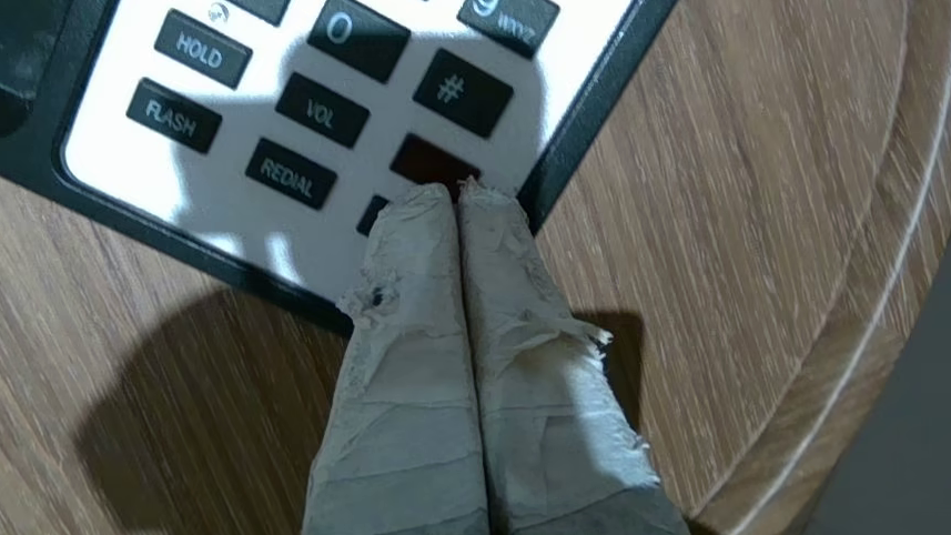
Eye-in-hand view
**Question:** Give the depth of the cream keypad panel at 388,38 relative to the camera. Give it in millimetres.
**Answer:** 117 millimetres

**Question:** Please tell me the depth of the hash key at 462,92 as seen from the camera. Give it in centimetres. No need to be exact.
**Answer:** 12 centimetres

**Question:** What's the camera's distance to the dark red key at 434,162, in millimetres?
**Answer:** 123 millimetres

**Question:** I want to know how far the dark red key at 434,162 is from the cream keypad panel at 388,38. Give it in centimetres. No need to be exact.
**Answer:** 2 centimetres

